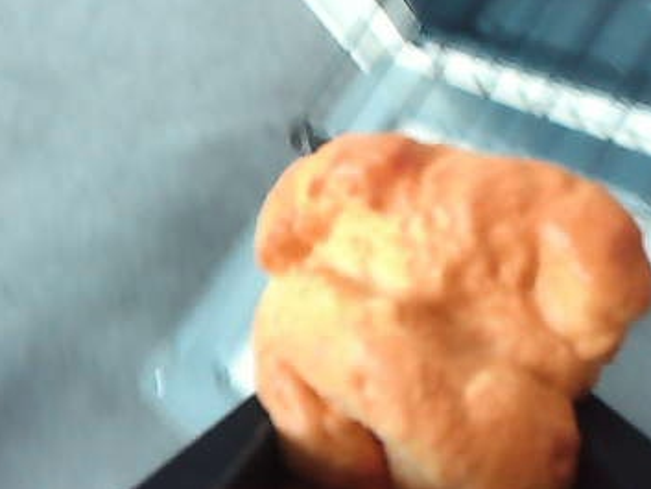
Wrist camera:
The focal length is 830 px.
distance from the bread at 439,316 to the point at 530,366 in centimeters? Roughly is fine. Use a full sentence.
=> The 3D distance between the bread at 439,316 and the point at 530,366 comes to 1 cm.
distance from the point at 570,43 to the point at 144,303 in centimeters? Roughly is fine. Use a full sentence.
=> The 3D distance between the point at 570,43 and the point at 144,303 comes to 24 cm.
distance from the point at 386,266 to the point at 203,358 in centimeters? Roughly is fine. Use a full sentence.
=> The 3D distance between the point at 386,266 and the point at 203,358 comes to 31 cm.
distance from the point at 187,475 to the point at 441,231 in centimeters? Roughly is fine. Use a full sentence.
=> The 3D distance between the point at 187,475 and the point at 441,231 comes to 4 cm.
Of the two, the bread at 439,316 and the point at 203,358, which is closest to the camera? Use a full sentence.
=> Weighing the bread at 439,316 against the point at 203,358 for camera distance, the nearer is the bread at 439,316.
Estimate depth: the point at 441,231. Answer in centimeters. Roughly is fine. Use a full sentence.
=> The point at 441,231 is at a depth of 9 cm.
depth from camera for the point at 144,303
Answer in centimeters. Roughly is fine. Use a full sentence.
=> The point at 144,303 appears at a camera distance of 43 cm.
Has the point at 386,266 got more than 20 cm of space between it and the camera? Reply YES or NO.
=> NO
